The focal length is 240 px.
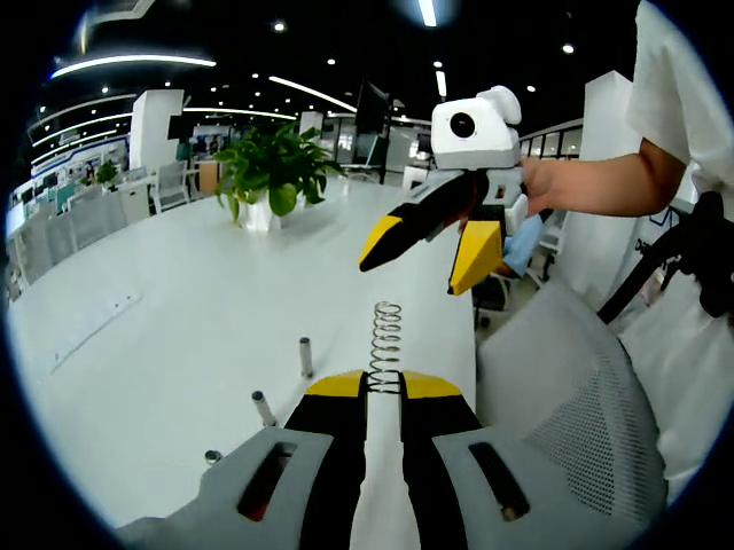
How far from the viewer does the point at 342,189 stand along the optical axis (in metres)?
1.36

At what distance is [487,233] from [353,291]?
0.33m

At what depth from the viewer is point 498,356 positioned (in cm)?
29.0

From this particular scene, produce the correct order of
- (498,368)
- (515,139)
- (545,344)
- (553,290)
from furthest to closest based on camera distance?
(498,368) > (553,290) > (545,344) > (515,139)

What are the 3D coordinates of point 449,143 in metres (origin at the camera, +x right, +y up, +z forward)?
(0.063, 0.110, 0.189)

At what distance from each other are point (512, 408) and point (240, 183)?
2.345 feet

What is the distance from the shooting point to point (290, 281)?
0.44m

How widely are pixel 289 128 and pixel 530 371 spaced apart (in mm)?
696

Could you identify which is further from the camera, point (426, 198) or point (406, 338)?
point (406, 338)

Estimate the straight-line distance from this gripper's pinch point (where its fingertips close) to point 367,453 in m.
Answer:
0.14

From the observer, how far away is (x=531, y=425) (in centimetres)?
17.9

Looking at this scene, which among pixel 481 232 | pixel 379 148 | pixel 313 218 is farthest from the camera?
pixel 379 148

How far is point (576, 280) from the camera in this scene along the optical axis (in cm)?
188.0

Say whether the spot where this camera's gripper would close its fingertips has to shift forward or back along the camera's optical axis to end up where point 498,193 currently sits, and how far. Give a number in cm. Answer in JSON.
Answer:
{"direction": "forward", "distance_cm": 4.4}

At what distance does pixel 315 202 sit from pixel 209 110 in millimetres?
6474

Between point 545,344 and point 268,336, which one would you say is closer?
point 545,344

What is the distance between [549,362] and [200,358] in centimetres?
42.6

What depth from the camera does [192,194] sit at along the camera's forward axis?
2639 mm

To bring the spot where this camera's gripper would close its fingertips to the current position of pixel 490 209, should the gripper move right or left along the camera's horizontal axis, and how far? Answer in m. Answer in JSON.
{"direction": "right", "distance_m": 0.072}

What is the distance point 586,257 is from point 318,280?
8.277ft

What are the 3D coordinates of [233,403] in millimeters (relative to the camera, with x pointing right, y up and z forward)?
(-158, -149, 201)

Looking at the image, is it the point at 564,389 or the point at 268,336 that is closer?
the point at 564,389

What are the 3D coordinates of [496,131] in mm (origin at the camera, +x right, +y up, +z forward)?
(95, 110, 156)

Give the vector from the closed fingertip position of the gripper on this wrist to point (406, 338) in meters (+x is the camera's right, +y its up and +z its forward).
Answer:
(0.039, -0.046, 0.232)

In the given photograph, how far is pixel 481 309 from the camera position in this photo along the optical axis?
1169 millimetres

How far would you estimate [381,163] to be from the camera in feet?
5.98

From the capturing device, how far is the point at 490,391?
0.27 meters
